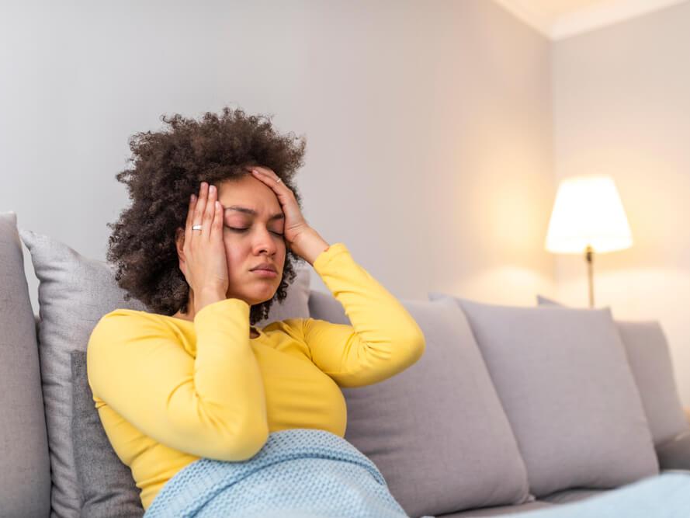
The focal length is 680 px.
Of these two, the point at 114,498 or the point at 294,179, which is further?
the point at 294,179

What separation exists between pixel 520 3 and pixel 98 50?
96.6 inches

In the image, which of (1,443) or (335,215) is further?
(335,215)

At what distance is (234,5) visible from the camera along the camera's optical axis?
214 cm

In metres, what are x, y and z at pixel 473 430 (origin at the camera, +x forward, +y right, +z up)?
(1.66, 0.31, -0.42)

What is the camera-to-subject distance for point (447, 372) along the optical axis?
1694 mm

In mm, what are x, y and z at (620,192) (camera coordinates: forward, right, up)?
(3531, 1451, 347)

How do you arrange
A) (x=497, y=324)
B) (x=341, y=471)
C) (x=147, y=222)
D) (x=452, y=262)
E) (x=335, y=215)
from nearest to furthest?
1. (x=341, y=471)
2. (x=147, y=222)
3. (x=497, y=324)
4. (x=335, y=215)
5. (x=452, y=262)

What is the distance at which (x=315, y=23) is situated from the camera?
94.7 inches

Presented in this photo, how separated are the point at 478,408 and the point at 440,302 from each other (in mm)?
337

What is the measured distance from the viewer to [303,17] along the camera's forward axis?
2.37 metres

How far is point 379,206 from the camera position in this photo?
2.62 m

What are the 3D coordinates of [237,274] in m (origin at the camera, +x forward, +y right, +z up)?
(1.19, -0.19, -0.03)

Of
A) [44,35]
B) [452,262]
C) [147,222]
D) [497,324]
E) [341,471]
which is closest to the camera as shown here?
[341,471]

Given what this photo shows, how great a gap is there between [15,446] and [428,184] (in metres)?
2.11

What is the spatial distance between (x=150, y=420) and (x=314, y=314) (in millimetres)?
694

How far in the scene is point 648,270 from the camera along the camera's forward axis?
341 centimetres

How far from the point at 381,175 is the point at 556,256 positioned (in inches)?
60.8

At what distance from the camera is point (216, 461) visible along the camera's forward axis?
0.97 metres

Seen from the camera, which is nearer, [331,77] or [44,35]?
[44,35]

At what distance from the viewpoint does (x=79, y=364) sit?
1.13 m

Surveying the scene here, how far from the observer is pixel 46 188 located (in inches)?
66.5

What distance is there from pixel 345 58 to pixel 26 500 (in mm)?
1916
